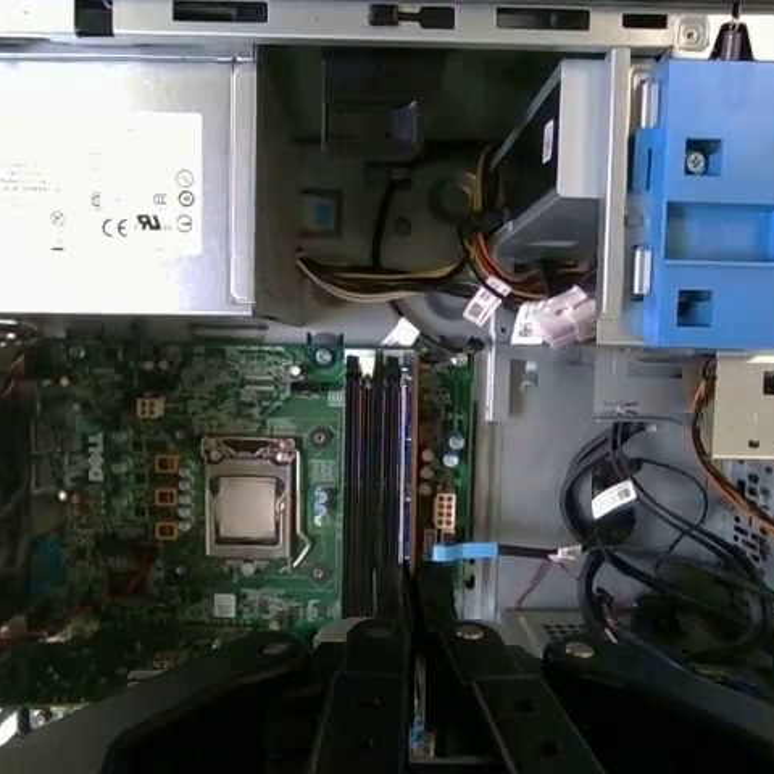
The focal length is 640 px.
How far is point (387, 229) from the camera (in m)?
0.344
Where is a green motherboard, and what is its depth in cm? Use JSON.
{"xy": [102, 468], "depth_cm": 34.6}
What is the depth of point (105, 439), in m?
0.344
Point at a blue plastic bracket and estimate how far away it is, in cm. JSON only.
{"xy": [708, 194], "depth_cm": 18.1}
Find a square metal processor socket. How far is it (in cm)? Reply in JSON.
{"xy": [247, 513], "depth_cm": 34.2}
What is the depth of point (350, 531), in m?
0.342
